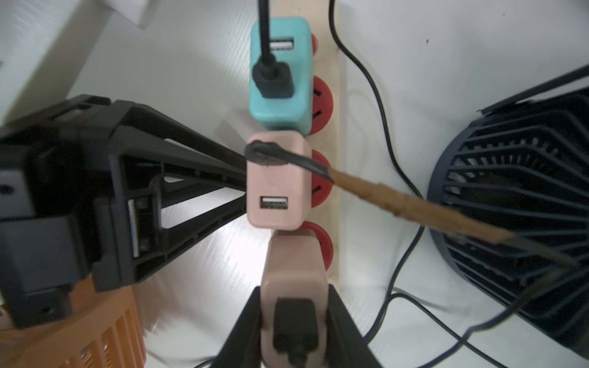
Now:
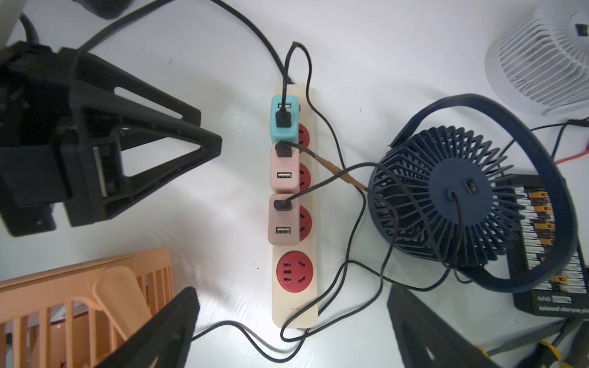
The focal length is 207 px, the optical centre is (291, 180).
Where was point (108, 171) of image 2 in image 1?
moved
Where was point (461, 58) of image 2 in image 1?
out of view
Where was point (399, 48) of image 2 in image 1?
out of view
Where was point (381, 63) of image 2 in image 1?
out of view
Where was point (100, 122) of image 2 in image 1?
moved
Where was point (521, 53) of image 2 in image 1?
out of view
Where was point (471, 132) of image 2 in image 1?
out of view
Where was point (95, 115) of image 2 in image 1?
moved
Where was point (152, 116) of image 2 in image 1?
moved
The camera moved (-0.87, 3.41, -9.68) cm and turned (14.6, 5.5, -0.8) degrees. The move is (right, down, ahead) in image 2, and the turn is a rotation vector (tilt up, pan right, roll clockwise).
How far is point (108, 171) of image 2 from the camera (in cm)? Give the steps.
Match in image 1: it moved, so can't triangulate
Depth: about 12.7 cm
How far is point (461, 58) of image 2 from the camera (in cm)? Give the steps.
Match in image 1: out of view, so can't triangulate
Depth: about 31.1 cm
